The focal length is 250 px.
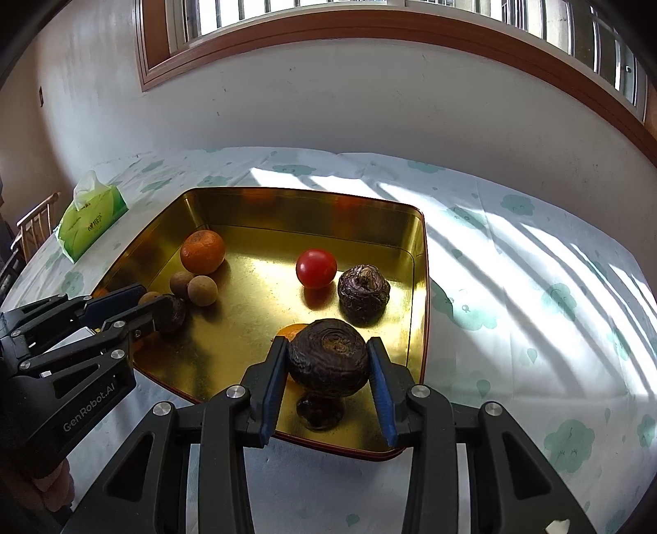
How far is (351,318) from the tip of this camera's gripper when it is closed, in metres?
0.05

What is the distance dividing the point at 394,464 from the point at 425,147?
520mm

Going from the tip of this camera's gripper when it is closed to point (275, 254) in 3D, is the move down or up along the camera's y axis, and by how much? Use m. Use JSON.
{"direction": "up", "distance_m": 0.058}

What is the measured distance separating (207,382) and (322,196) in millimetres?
171

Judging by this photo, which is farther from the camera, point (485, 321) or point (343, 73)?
point (343, 73)

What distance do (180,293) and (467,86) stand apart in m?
0.54

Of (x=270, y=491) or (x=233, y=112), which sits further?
(x=233, y=112)

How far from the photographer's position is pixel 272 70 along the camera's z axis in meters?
0.41

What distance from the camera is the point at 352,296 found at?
6.73 inches

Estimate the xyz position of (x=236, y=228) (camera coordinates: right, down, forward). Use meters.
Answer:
(-0.098, -0.054, 0.256)

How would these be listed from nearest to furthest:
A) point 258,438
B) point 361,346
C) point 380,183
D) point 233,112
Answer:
point 258,438 < point 361,346 < point 380,183 < point 233,112

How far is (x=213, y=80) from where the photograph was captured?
0.45 metres

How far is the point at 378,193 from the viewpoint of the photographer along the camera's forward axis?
0.29 metres

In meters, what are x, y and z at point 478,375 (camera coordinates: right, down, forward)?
(0.104, 0.067, 0.142)

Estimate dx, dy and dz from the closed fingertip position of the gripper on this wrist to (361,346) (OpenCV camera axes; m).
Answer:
(0.014, -0.006, -0.021)

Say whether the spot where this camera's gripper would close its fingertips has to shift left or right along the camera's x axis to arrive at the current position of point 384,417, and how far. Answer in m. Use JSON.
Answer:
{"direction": "right", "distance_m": 0.018}

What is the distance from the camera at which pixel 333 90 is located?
1.356ft

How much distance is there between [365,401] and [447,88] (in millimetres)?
510

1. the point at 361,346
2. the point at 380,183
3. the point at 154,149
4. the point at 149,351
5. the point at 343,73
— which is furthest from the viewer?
the point at 154,149

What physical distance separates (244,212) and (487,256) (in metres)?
0.25

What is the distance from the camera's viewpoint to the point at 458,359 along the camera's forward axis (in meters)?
0.15

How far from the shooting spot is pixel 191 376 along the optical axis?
0.15m

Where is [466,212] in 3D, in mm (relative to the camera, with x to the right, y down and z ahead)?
(172, -81, 271)

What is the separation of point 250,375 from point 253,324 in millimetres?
95

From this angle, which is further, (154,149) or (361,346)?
(154,149)

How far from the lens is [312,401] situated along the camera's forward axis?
0.399ft

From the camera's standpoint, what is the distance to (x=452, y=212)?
0.27m
